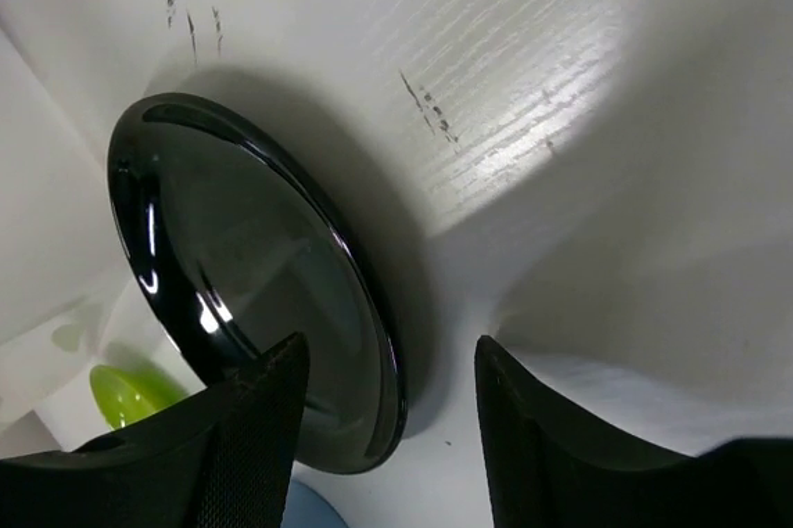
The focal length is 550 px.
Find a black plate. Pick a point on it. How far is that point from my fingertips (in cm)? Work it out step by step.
Where the fingertips would meet: pixel (390, 346), depth ≈ 14.9 cm
Black plate: pixel (254, 280), depth ≈ 20.6 cm
Ahead = object depth - fingertip depth = 20.6 - 14.9 = 5.7 cm
Right of the fingertips ≈ -5.4 cm
Down from the fingertips ≈ -1.7 cm
Distance = √(ahead² + right² + down²) = √(5.7² + (-5.4)² + (-1.7)²) = 8.0 cm
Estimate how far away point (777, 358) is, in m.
0.104
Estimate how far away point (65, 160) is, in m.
0.257
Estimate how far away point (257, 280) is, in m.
0.204
